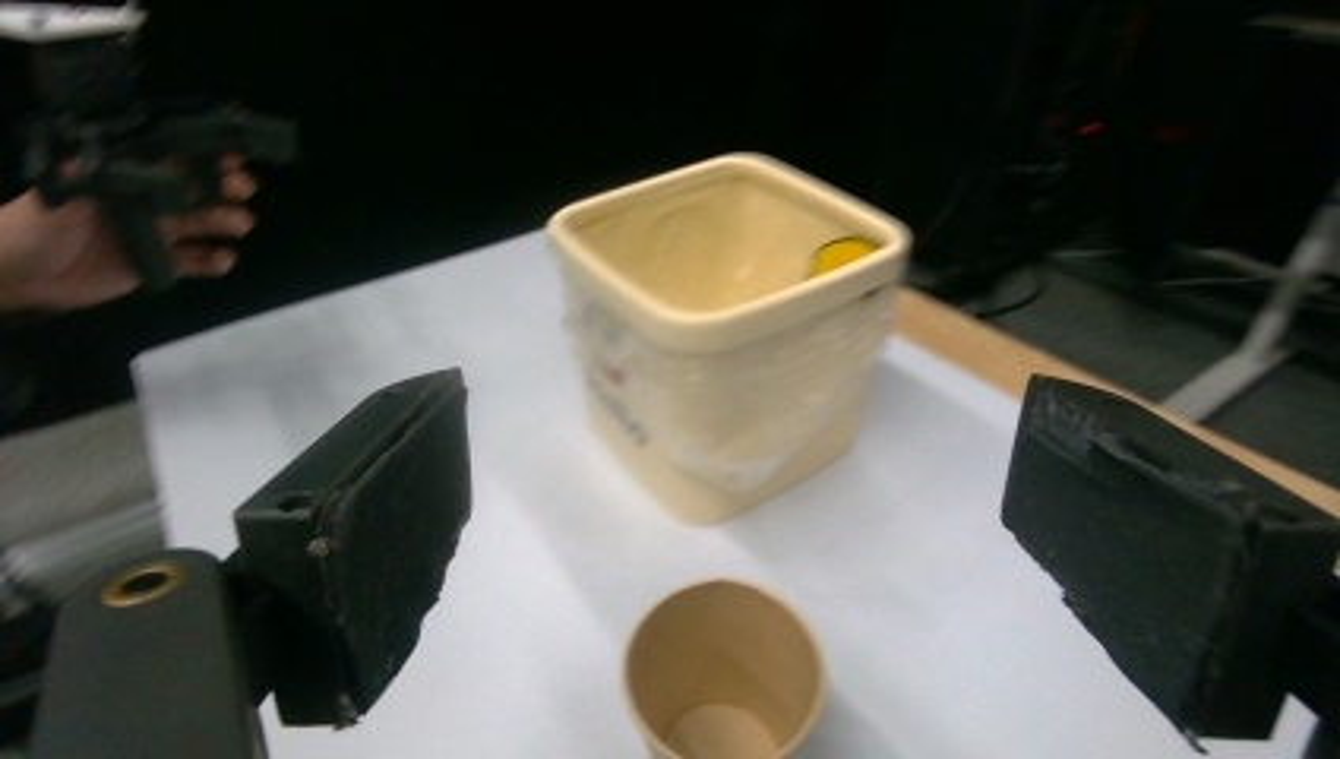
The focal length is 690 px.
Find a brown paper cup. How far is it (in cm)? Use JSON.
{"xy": [722, 665], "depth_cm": 29.4}
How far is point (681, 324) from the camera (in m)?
0.31
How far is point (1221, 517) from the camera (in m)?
0.06
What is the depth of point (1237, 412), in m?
1.44
